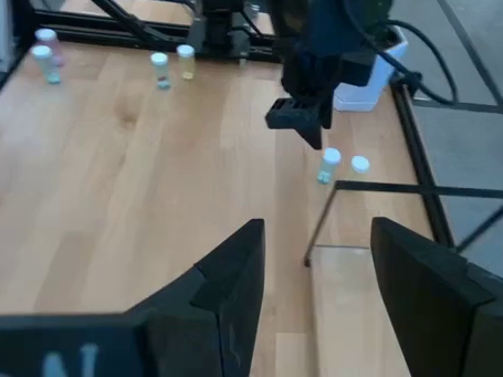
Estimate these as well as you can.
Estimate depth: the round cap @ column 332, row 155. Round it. About 54 cm.
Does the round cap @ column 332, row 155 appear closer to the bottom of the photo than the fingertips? No.
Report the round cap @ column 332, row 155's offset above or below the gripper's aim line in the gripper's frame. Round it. It's 10 cm down.
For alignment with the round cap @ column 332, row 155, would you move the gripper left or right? Easy: right.
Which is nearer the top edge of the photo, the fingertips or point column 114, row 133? Point column 114, row 133 is closer to the top edge than the fingertips.
